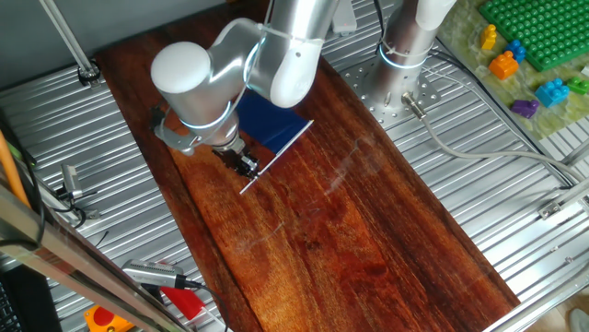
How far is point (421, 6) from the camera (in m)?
0.896
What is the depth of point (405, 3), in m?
0.936
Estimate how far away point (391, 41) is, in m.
1.034
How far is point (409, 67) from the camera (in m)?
1.077
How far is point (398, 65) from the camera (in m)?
1.078
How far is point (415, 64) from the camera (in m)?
1.069
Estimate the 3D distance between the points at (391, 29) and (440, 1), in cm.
15.1
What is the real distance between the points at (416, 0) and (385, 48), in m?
0.189
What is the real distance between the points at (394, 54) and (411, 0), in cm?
16.8
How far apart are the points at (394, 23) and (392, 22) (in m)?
0.009
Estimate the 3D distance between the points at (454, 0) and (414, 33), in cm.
10.5
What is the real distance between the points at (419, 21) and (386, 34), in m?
0.115
